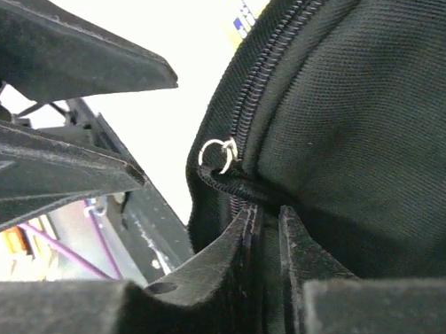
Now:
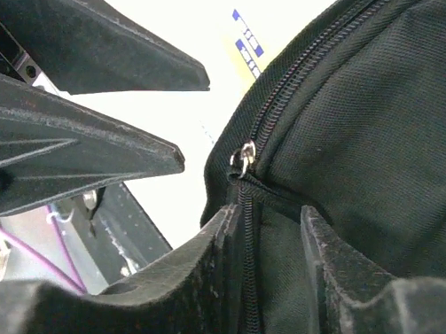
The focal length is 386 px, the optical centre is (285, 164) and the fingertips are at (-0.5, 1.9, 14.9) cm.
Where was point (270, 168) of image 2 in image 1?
[257, 167]
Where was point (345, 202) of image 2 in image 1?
[346, 201]
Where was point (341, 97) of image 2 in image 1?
[326, 79]
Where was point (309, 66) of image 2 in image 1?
[283, 46]
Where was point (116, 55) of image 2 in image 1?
[68, 57]
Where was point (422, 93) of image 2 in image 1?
[430, 66]
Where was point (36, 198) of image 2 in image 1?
out of view
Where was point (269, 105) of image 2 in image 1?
[245, 96]
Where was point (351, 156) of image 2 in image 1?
[351, 147]
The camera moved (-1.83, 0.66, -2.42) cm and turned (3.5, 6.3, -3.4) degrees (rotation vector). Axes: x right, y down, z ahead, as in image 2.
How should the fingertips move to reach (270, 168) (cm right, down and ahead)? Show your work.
In image 1: (257, 167)
Lens distortion: small
Without the rotation = (257, 167) rotated by (-3.5, -6.3, 3.4) degrees = (213, 188)
Shift in x = 213 - 270 = -57 px
Pixels from centre = 213 - 285 = -72 px
Depth = (focal length * move right - pixels from centre * move ahead) / shift = (386 * (-1.83) - (-72) * (-2.42)) / (-57) = (-706.38 - 174.24) / (-57) = -880.62 / (-57) = 15.4 cm
Right of the camera = (x - centre x) * depth / focal length = (270 - 285) * 15.4 / 386 = -0.6 cm
Down from the camera = (y - centre y) * depth / focal length = (168 - 164) * 15.4 / 386 = 0.2 cm
From the fingertips = (right, down, depth) - fingertips = (-0.6, 0.2, 15.4) - (-0.5, 1.9, 14.9) = (-0.1, -1.7, 0.5) cm
Between the fingers? no
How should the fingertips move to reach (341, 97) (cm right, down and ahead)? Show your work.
In image 1: (326, 79)
Lens distortion: small
Without the rotation = (326, 79) rotated by (-3.5, -6.3, 3.4) degrees = (287, 105)
Shift in x = 287 - 341 = -54 px
Pixels from centre = 287 - 285 = 2 px
Depth = (focal length * move right - pixels from centre * move ahead) / shift = (386 * (-1.83) - 2 * (-2.42)) / (-54) = (-706.38 - (-4.84)) / (-54) = -701.54 / (-54) = 13.0 cm
Right of the camera = (x - centre x) * depth / focal length = (341 - 285) * 13.0 / 386 = 1.9 cm
Down from the camera = (y - centre y) * depth / focal length = (97 - 164) * 13.0 / 386 = -2.3 cm
From the fingertips = (right, down, depth) - fingertips = (1.9, -2.3, 13.0) - (-0.5, 1.9, 14.9) = (2.4, -4.2, -1.9) cm
Between the fingers? no
